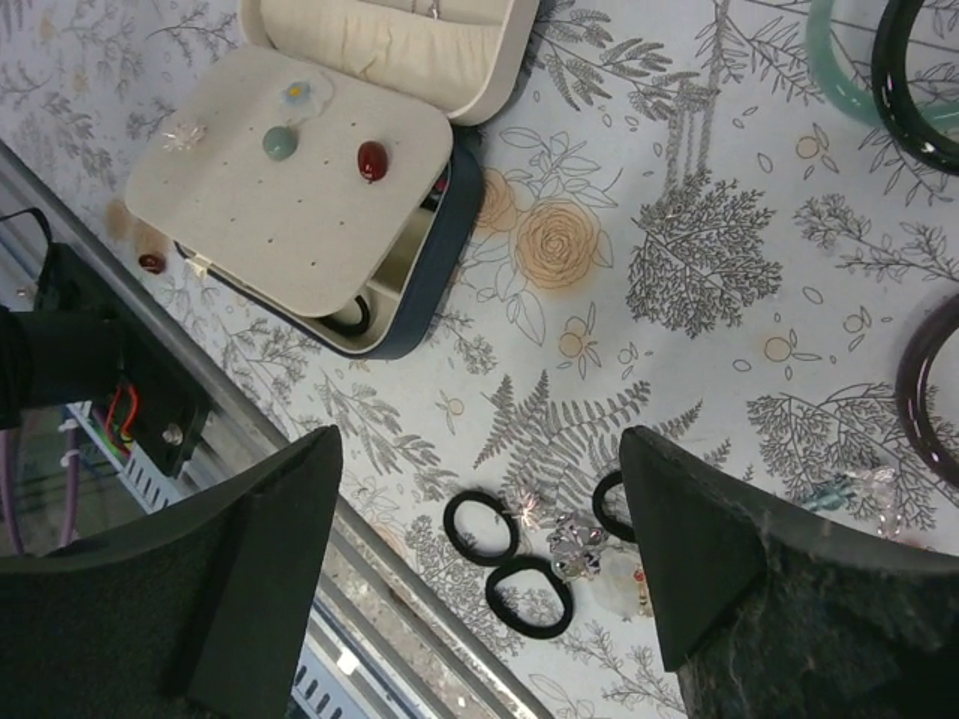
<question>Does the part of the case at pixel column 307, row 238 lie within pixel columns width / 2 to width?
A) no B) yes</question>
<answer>A</answer>
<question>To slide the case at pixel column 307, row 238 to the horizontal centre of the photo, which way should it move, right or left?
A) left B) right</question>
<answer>B</answer>
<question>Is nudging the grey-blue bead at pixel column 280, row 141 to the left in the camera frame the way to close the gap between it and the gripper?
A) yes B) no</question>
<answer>B</answer>
